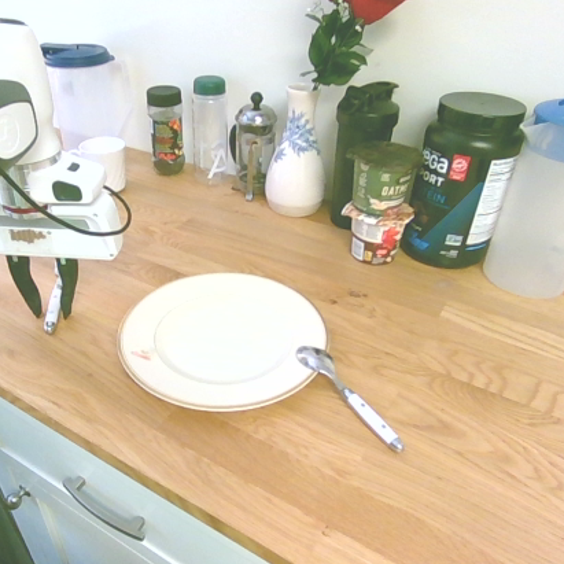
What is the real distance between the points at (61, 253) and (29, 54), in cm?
21.5
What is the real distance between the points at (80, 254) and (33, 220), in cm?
6.4
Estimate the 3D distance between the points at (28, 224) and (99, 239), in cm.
8.4
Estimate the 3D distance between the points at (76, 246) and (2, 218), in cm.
8.9
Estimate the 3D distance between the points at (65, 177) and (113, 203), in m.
0.069
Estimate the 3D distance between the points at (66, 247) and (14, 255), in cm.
7.4
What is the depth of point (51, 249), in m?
0.640
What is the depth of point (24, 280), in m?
0.680
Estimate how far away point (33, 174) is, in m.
0.569
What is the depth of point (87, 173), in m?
0.602
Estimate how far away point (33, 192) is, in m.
0.576
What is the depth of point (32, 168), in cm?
56.5
